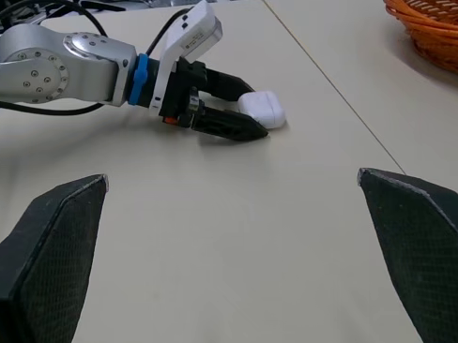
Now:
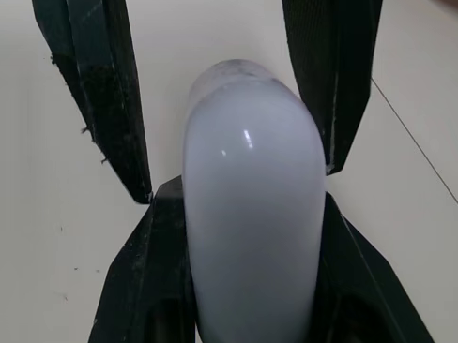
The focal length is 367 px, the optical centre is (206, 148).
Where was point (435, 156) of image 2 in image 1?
hidden
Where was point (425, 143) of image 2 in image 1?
hidden
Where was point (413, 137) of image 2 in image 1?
hidden
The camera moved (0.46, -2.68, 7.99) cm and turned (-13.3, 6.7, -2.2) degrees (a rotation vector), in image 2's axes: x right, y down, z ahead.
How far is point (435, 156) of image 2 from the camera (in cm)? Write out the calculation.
Match in image 1: hidden, so can't triangulate
Estimated depth: about 24.5 cm
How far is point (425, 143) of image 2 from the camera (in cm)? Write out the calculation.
Match in image 1: hidden, so can't triangulate
Estimated depth: about 25.1 cm
